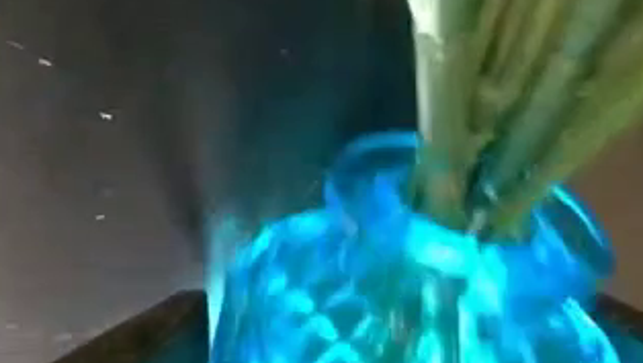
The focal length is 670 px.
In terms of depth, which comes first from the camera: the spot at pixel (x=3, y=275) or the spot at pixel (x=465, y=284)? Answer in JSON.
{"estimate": "spot at pixel (x=465, y=284)"}
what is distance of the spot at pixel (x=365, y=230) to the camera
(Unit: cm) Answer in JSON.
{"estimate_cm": 8.7}
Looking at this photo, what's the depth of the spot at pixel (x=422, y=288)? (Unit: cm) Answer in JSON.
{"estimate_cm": 8.3}
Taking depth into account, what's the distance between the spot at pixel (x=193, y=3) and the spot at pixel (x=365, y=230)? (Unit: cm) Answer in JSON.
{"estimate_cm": 3.7}
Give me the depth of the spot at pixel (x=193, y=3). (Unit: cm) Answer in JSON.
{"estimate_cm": 8.8}
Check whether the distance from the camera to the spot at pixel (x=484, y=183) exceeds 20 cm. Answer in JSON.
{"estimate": false}
